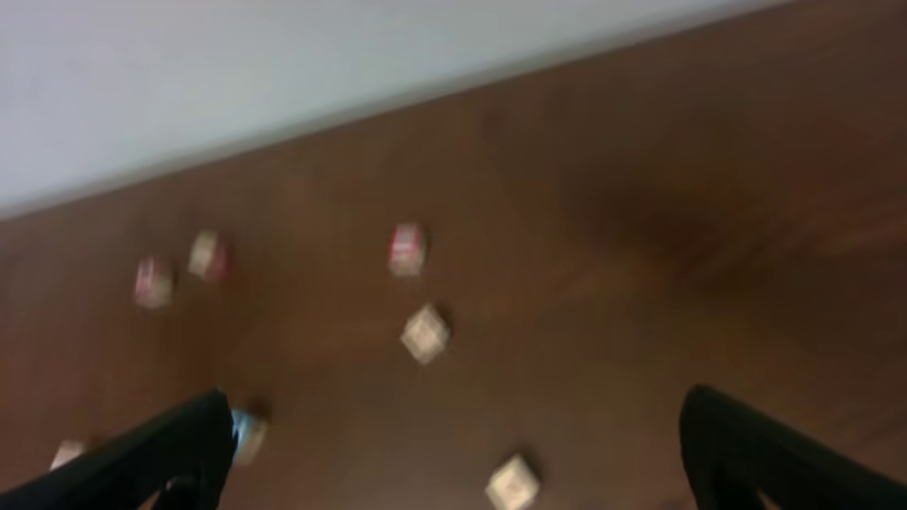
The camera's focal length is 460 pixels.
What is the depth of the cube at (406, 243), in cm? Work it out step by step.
Physical size ≈ 6.3 cm
Endpoints: (406, 224), (406, 275)
Size in pixels = 275 − 224 = 51 px
Depth = focal length × physical size ÷ size in pixels = 460 × 6.3 ÷ 51 = 56.8 cm
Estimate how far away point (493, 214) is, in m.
0.535
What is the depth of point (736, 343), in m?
0.413
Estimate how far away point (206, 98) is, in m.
0.656
